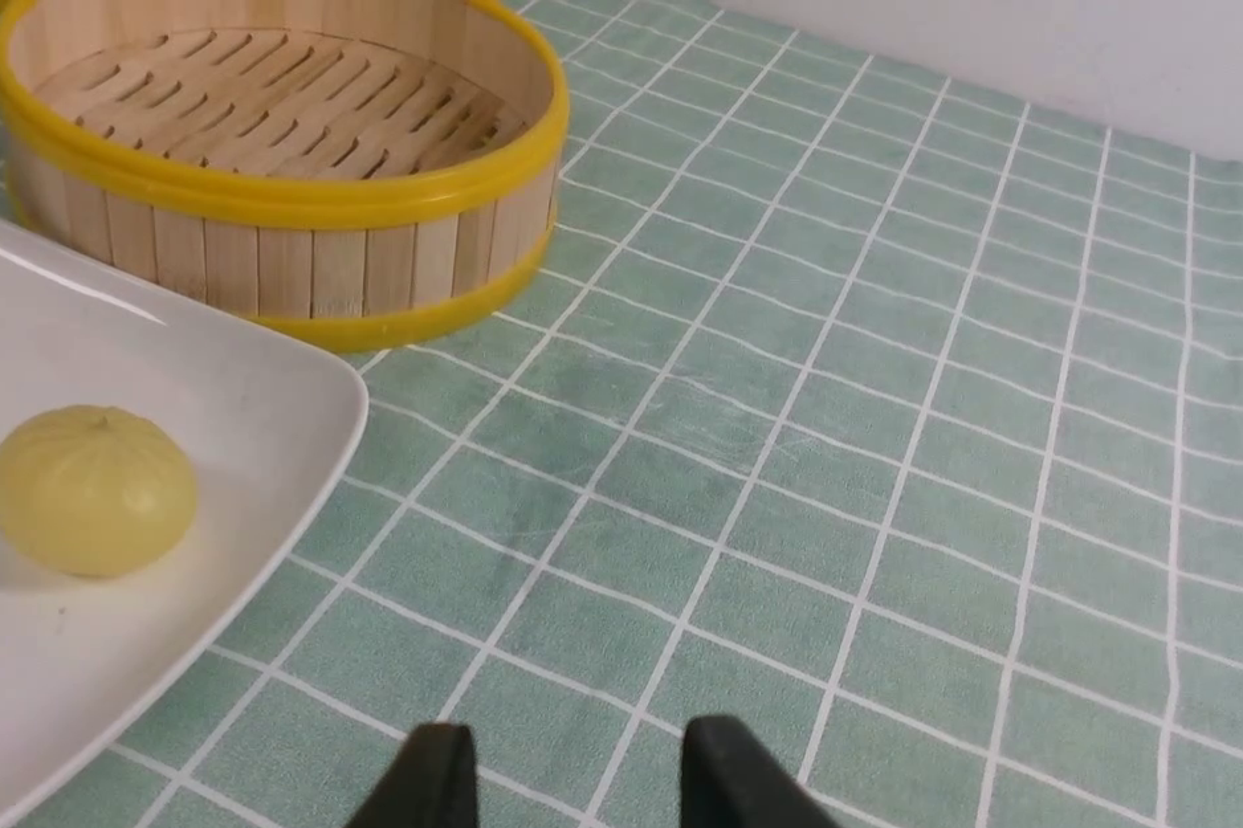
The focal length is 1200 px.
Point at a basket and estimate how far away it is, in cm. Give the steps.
Location: (282, 150)
Endpoints: (5, 175), (555, 175)
Size in pixels = 555 − 5 = 550 px
Real size ≈ 20.5 cm
Depth = focal length × real size ÷ size in pixels = 1200 × 20.5 ÷ 550 = 44.7 cm
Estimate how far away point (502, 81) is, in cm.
54.6
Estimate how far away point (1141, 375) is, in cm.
51.1
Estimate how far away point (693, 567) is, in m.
0.391
